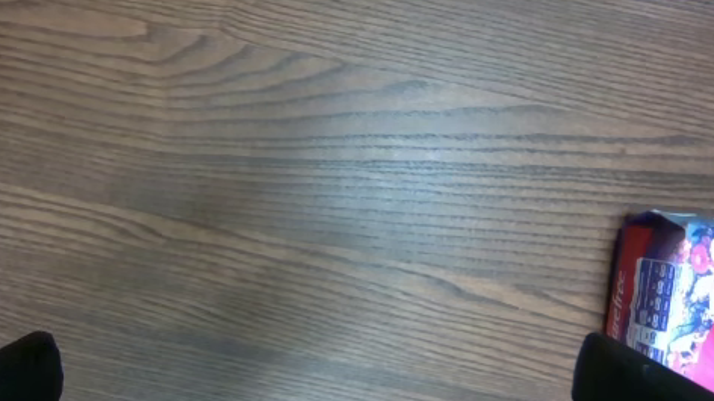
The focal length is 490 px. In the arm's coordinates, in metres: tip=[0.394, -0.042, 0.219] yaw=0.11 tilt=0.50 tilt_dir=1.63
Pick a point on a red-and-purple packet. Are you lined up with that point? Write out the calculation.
Red-and-purple packet: at (702, 270)
Spot straight below the gripper: (296, 253)
Gap right in the image ≈ 0.221 m
Gap up in the image ≈ -0.002 m
Image right, in the arm's axes = (cos(yaw), sin(yaw)) = (cos(0.11), sin(0.11)) = (0.994, 0.110)
Image up, in the arm's axes = (-sin(yaw), cos(yaw)) = (-0.110, 0.994)
Move = gap right × image right + gap up × image up = 0.221 × (0.994, 0.110) + (-0.002) × (-0.110, 0.994) = (0.220, 0.022) m
New position = tip + move = (0.394, -0.042) + (0.220, 0.022) = (0.614, -0.020) m
Distance to move = √(0.220² + 0.022²) = 0.221 m
Lined up (within 0.02 m)? 0.221 ≥ 0.02, so no
